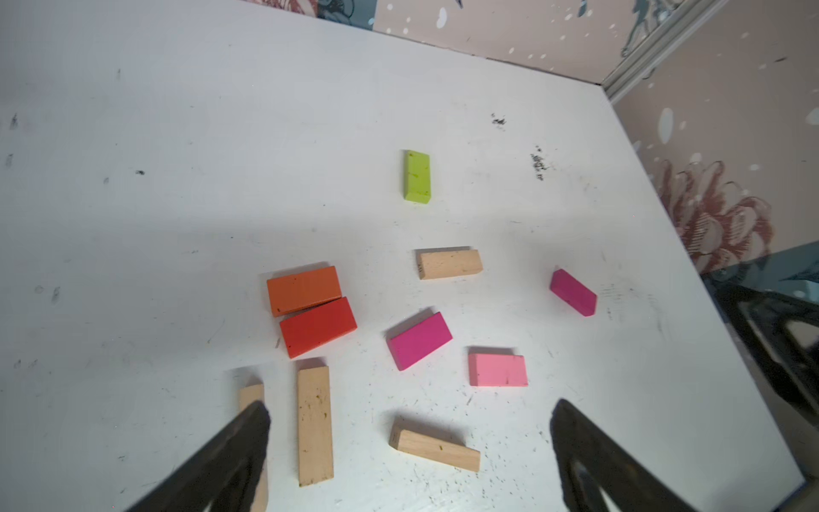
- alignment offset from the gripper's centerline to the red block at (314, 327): 8.1 centimeters left, 8.2 centimeters down.
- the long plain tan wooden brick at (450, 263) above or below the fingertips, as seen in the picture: Above.
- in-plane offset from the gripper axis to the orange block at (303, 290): 9.4 centimeters left, 5.9 centimeters down.
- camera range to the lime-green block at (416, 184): 34.4 centimeters.
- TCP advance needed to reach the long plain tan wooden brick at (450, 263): 21.7 centimeters.
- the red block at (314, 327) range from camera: 25.0 centimeters.
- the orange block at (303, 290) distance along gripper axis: 15.3 centimeters.
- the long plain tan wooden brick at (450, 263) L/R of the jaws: Right.
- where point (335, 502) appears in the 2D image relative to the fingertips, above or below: Below.
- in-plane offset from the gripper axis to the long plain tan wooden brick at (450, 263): 4.8 centimeters right, 6.9 centimeters down.
